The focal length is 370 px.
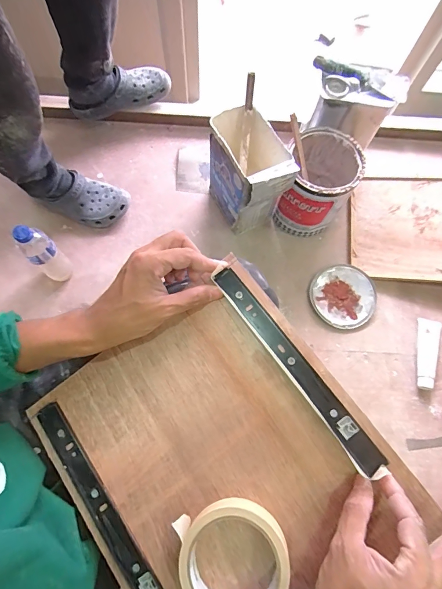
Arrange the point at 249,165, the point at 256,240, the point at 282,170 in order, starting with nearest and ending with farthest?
1. the point at 282,170
2. the point at 249,165
3. the point at 256,240

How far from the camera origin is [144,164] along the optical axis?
0.917 metres

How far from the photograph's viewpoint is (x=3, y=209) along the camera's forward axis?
0.855m

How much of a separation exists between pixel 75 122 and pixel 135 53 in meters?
0.473

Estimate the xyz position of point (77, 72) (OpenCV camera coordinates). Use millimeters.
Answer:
(-294, -455, 751)

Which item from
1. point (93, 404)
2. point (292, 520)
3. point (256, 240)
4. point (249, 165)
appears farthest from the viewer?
point (256, 240)

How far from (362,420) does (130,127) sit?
0.868 meters

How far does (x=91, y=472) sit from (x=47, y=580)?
8.9 centimetres

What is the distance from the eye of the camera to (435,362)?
783 millimetres

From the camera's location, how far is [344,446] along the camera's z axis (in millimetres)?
340

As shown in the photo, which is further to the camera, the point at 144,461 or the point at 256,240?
the point at 256,240

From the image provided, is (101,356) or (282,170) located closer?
(101,356)

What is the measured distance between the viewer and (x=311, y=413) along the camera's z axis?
13.95 inches

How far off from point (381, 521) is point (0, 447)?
14.35 inches

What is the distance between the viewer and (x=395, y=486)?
0.309 metres

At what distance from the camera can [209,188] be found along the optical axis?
89.5 cm

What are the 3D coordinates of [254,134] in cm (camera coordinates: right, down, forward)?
(6.7, -32.1, 73.5)

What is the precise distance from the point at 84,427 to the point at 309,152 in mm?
713

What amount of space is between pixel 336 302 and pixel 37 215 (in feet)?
2.394

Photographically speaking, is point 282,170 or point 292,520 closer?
point 292,520

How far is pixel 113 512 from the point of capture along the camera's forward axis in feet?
1.169

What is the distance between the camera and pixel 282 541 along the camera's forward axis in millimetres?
313

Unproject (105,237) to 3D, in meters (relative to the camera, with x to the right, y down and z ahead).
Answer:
(-0.275, -0.136, 0.871)
